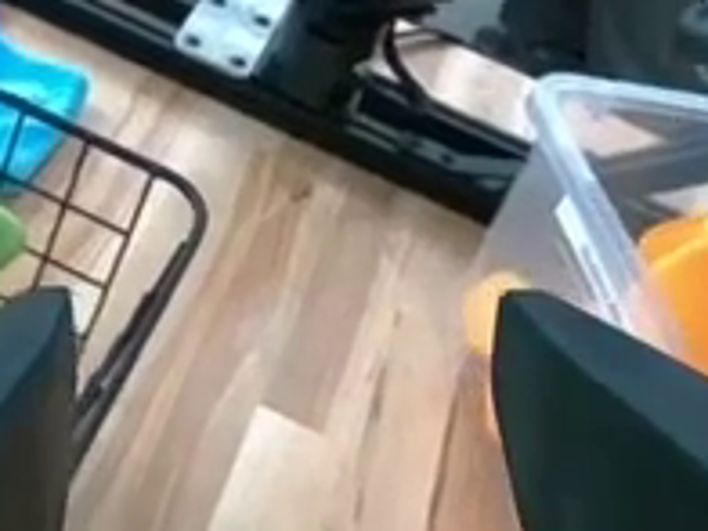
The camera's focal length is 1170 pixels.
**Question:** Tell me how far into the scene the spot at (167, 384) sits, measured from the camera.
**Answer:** 544 millimeters

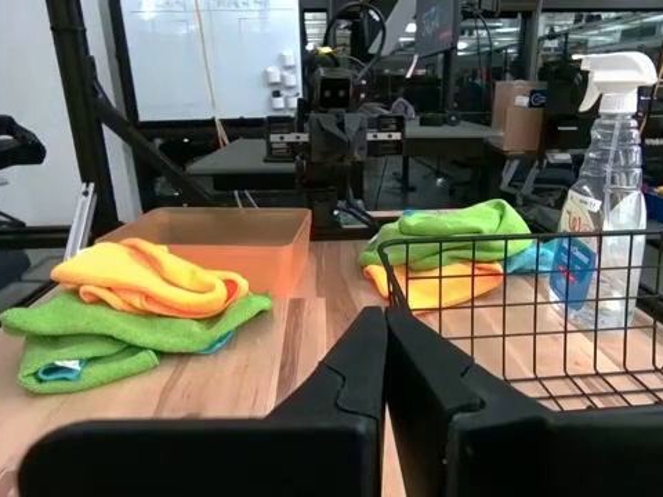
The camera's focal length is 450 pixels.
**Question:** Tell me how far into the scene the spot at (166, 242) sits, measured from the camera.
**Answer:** 672 millimeters

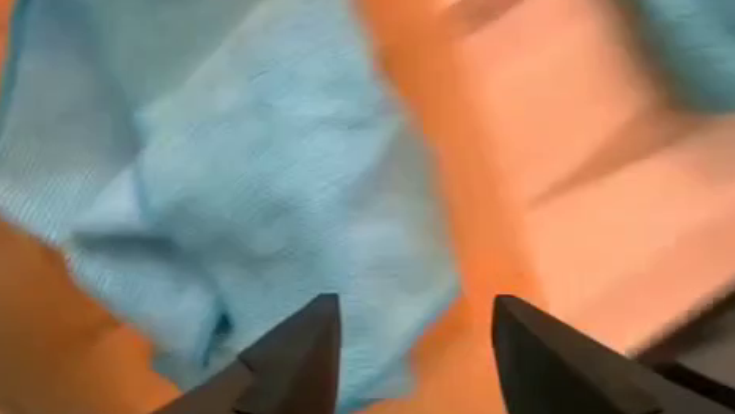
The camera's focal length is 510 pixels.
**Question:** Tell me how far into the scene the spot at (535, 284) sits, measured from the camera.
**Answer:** 285 millimeters

